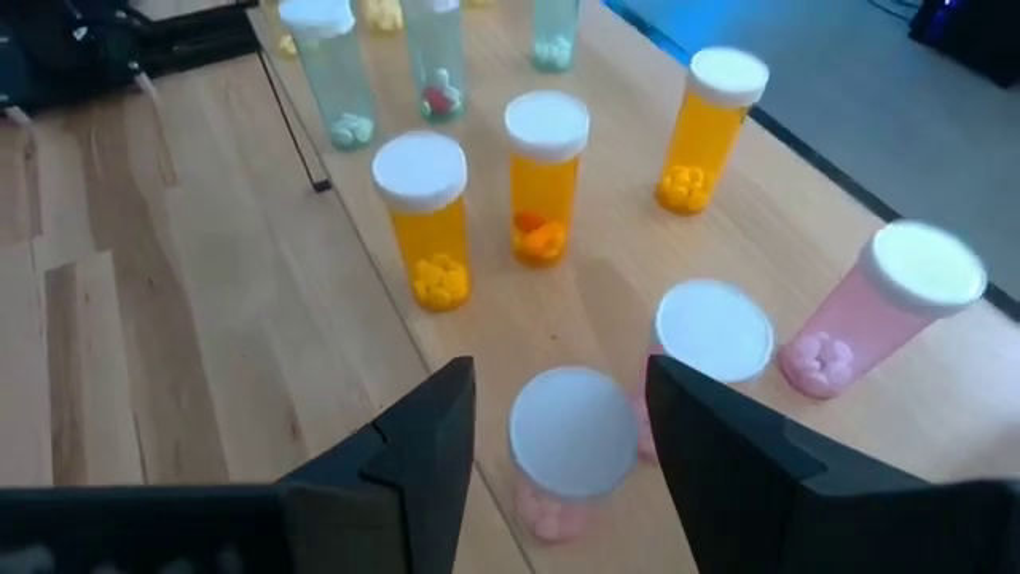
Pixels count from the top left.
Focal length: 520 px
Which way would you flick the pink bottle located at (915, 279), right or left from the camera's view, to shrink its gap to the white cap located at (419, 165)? left
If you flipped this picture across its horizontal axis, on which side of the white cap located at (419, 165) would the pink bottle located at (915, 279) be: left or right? right
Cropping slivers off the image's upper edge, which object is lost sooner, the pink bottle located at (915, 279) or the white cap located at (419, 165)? the white cap
